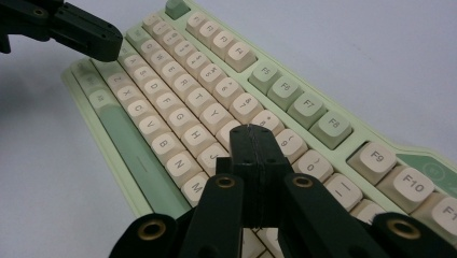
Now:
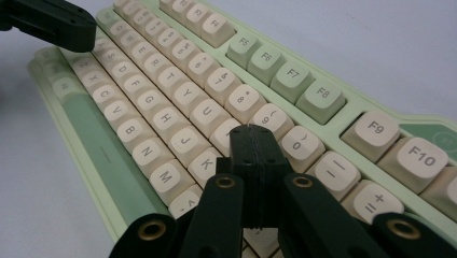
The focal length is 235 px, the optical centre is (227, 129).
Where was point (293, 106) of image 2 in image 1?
[307, 132]
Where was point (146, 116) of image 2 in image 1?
[176, 131]
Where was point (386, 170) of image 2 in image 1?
[384, 192]
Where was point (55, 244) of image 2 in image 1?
[91, 240]
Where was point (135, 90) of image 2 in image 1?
[167, 107]
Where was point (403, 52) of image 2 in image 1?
[402, 84]
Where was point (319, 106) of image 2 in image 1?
[330, 135]
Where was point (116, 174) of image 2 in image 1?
[152, 182]
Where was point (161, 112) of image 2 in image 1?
[191, 129]
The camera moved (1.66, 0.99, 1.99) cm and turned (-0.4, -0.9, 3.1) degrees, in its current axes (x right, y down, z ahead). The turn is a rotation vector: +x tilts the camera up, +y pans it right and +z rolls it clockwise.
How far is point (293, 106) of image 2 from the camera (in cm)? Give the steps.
In image 1: (307, 132)
Lens distortion: small
With the camera's turn undone = (307, 132) rotated by (0.4, 0.9, -3.1) degrees = (311, 126)
Disparity in y = 126 − 106 = 20 px
Pixels from centre = 126 − 129 = -3 px
Depth = (focal length × move down − pixels from centre × move ahead) ÷ disparity = (235 × 0.99 − (-3) × 1.99) ÷ 20 = (232.65 − (-5.97)) ÷ 20 = 238.62 ÷ 20 = 11.9 cm
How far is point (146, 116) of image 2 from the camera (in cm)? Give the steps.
In image 1: (176, 131)
Lens distortion: small
With the camera's turn undone = (176, 131) rotated by (0.4, 0.9, -3.1) degrees = (180, 132)
Disparity in x = 180 − 146 = 34 px
Pixels from centre = 180 − 227 = -47 px
Depth = (focal length × move right − pixels from centre × move ahead) ÷ disparity = (235 × 1.66 − (-47) × 1.99) ÷ 34 = (390.1 − (-93.53)) ÷ 34 = 483.63 ÷ 34 = 14.2 cm
